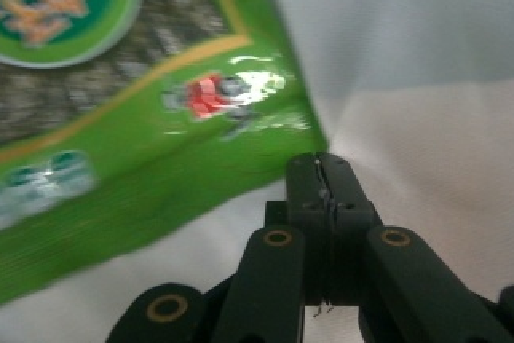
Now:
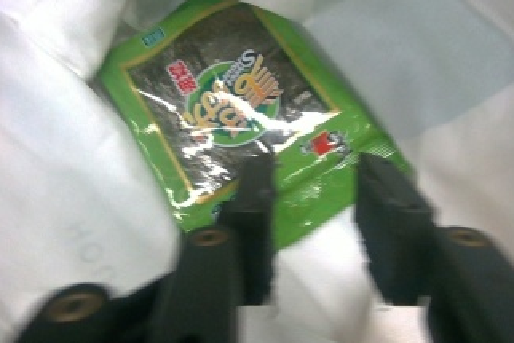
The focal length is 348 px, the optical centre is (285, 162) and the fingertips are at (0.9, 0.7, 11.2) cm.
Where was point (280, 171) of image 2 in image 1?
[122, 134]
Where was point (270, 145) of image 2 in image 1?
[106, 81]
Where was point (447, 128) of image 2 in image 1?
[398, 99]
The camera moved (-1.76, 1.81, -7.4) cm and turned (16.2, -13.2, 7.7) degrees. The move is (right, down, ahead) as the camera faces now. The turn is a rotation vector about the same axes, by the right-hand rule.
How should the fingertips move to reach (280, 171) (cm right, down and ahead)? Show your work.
Same point in image 1: (122, 134)
Lens distortion: small
Without the rotation = (122, 134) rotated by (-16.2, 13.2, -7.7) degrees = (214, 248)
Parallax in y = 248 − 171 = 77 px
Pixels from centre = 248 − 162 = 86 px
Depth = (focal length × move down − pixels from centre × move ahead) ÷ parallax = (348 × 1.81 − 86 × (-7.4)) ÷ 77 = (629.88 − (-636.4)) ÷ 77 = 1266.28 ÷ 77 = 16.4 cm
Right of the camera = (x − centre x) × depth ÷ focal length = (280 − 285) × 16.4 ÷ 348 = -0.2 cm
Down from the camera = (y − centre y) × depth ÷ focal length = (171 − 162) × 16.4 ÷ 348 = 0.4 cm
From the fingertips = (right, down, depth) − fingertips = (-0.2, 0.4, 16.4) − (0.9, 0.7, 11.2) = (-1.1, -0.3, 5.2) cm
Is that point where the fingertips would close? no
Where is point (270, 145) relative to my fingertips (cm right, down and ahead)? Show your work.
Same point in image 1: (106, 81)
Lens distortion: small
Without the rotation = (106, 81) rotated by (-16.2, 13.2, -7.7) degrees = (198, 201)
Parallax in x = 198 − 270 = -72 px
Pixels from centre = 198 − 285 = -87 px
Depth = (focal length × move right − pixels from centre × move ahead) ÷ parallax = (348 × (-1.76) − (-87) × (-7.4)) ÷ (-72) = (-612.48 − 643.8) ÷ (-72) = -1256.28 ÷ (-72) = 17.4 cm
Right of the camera = (x − centre x) × depth ÷ focal length = (270 − 285) × 17.4 ÷ 348 = -0.8 cm
Down from the camera = (y − centre y) × depth ÷ focal length = (145 − 162) × 17.4 ÷ 348 = -0.8 cm
From the fingertips = (right, down, depth) − fingertips = (-0.8, -0.8, 17.4) − (0.9, 0.7, 11.2) = (-1.7, -1.5, 6.2) cm
Is that point where the fingertips would close? no
